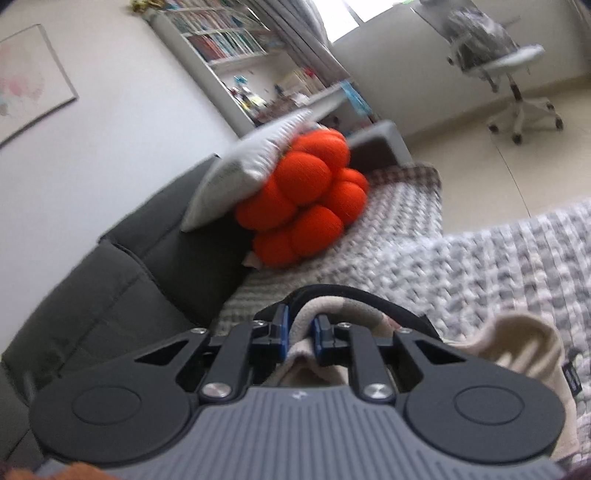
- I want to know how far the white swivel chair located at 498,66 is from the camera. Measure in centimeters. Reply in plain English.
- The camera is 86.3 cm from the white swivel chair located at 498,66.
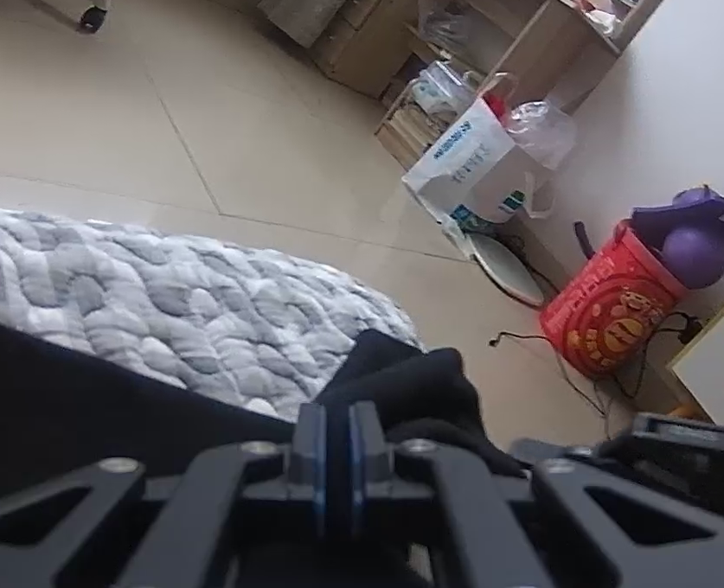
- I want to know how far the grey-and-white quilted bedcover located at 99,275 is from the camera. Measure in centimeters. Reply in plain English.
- The camera is 19.1 cm from the grey-and-white quilted bedcover located at 99,275.
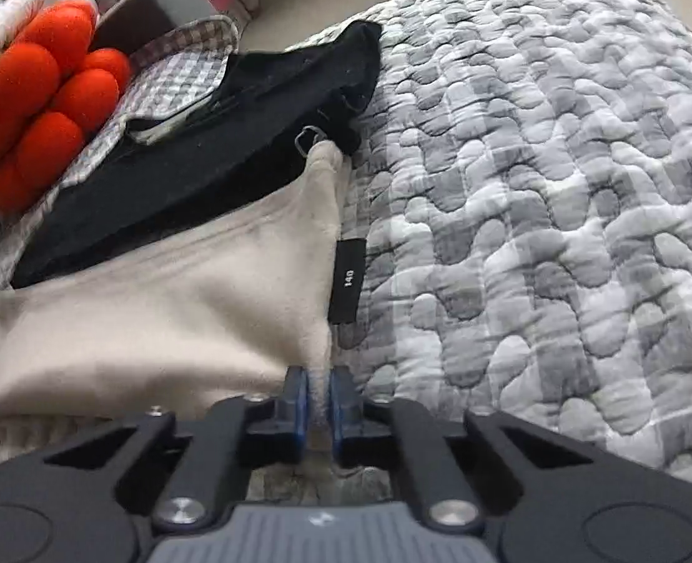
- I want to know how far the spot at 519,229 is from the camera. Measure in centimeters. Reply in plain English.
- The camera is 16.0 cm from the spot at 519,229.
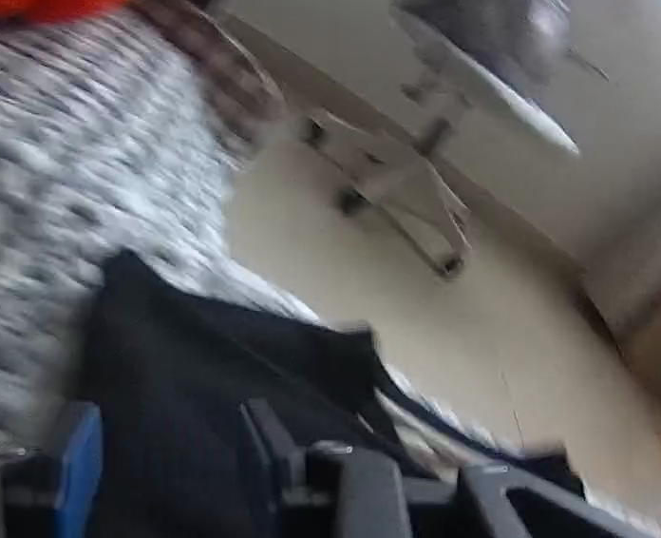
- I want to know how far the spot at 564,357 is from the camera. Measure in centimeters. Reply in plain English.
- The camera is 194.2 cm from the spot at 564,357.
